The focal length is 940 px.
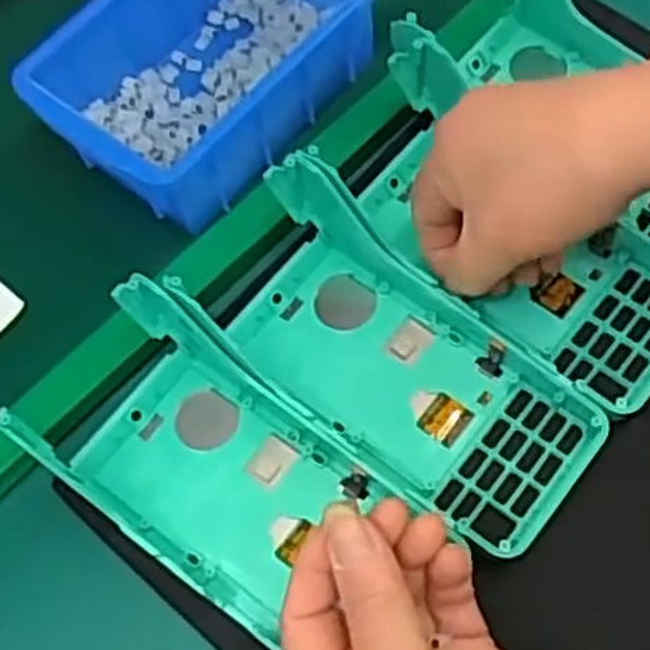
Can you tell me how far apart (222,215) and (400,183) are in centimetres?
8.2

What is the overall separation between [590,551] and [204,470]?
0.159 meters

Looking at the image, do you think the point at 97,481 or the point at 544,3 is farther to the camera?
the point at 544,3

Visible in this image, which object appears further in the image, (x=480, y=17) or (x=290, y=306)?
(x=480, y=17)

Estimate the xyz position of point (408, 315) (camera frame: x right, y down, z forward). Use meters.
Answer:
(0.036, -0.004, 0.403)

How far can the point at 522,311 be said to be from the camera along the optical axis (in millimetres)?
396

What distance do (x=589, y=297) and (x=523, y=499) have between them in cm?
9.4

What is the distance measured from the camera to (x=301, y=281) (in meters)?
0.416

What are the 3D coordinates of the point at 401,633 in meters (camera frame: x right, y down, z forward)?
(0.023, 0.093, 0.278)

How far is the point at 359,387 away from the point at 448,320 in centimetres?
4.8

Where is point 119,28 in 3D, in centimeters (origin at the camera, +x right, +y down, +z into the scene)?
(-9.6, -13.9, 45.1)

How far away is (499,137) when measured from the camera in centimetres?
32.7

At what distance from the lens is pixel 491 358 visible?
388 millimetres

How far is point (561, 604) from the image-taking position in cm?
35.3

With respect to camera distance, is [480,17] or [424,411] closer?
[424,411]

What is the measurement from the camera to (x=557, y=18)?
1.457 feet

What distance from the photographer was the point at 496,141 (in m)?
0.327

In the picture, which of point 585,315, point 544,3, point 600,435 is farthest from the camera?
point 544,3

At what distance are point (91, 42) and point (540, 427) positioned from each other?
0.269 meters

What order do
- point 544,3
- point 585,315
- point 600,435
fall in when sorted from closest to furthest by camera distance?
point 600,435
point 585,315
point 544,3

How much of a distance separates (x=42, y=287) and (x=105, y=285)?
1.07 inches

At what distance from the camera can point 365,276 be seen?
415mm

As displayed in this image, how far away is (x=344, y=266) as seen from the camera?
0.417 meters
